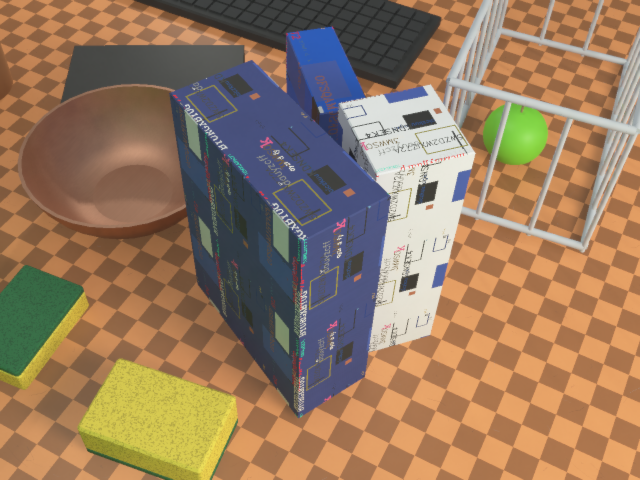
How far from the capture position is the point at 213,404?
563 millimetres

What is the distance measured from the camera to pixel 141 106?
2.483ft

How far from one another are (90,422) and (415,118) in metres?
0.302

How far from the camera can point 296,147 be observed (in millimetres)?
485

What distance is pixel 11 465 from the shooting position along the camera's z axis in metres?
0.568

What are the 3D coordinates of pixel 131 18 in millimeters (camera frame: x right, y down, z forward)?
(-214, -252, 910)

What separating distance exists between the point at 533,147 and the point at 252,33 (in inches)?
13.23

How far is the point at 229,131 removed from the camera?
492 mm

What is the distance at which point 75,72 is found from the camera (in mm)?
806

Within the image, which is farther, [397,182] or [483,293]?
[483,293]

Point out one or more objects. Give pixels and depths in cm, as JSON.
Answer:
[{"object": "bowl", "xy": [107, 163], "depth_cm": 75.4}, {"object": "sponge", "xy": [159, 423], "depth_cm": 55.2}]

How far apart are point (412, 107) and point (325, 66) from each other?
10.5cm

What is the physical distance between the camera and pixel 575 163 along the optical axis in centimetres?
78.1

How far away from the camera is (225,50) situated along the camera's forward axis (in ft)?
2.742

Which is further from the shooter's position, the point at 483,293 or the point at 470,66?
the point at 470,66

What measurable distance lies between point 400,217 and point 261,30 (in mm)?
440

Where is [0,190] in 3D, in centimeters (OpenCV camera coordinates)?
(-29.4, -4.6, 73.6)

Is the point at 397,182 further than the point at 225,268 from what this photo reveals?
No
